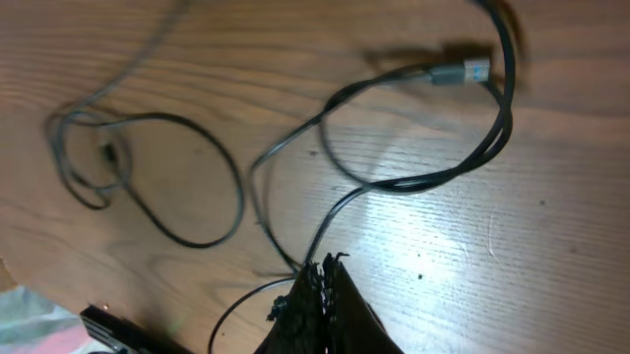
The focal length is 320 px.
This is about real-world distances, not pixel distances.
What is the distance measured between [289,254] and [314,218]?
55 millimetres

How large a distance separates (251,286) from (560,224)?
0.291 meters

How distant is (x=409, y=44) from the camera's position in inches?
7.72

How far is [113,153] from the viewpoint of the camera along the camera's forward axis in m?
0.385

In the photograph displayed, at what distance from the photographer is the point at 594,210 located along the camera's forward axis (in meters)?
0.184

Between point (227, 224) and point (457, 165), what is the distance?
0.232 meters

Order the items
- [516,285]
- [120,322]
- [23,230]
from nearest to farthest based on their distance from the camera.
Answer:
[516,285] → [120,322] → [23,230]

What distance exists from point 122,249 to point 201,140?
274 millimetres

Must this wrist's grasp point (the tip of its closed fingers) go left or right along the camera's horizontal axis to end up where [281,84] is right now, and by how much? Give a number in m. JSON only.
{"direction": "left", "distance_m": 0.024}

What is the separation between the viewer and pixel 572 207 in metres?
0.189

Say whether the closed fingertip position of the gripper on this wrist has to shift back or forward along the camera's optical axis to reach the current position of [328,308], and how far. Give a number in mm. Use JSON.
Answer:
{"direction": "back", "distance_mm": 24}

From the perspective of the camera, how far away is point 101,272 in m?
0.533

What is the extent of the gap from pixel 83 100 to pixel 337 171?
32.6cm

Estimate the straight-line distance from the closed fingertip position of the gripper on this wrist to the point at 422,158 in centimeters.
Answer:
15.2

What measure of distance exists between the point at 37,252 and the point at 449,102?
799 mm

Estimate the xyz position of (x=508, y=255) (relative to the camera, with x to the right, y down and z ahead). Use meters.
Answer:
(0.134, 0.054, 0.216)

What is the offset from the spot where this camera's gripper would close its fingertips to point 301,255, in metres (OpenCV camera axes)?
(-0.010, 0.041, 0.209)

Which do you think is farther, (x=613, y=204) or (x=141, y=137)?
(x=141, y=137)

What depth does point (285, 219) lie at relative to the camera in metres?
0.297

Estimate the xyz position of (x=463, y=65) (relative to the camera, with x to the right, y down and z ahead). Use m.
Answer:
(0.088, -0.064, 0.185)

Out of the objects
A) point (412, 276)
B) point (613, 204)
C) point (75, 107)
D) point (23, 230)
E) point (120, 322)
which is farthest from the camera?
point (23, 230)

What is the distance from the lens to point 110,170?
402 mm

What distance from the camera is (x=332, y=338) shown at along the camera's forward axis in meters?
0.061

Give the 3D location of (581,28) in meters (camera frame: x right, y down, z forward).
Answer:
(0.135, -0.074, 0.159)

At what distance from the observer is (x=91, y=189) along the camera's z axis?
443mm

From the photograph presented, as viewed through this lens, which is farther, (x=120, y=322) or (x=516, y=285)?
(x=120, y=322)

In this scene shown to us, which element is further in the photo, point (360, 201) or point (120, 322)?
point (120, 322)
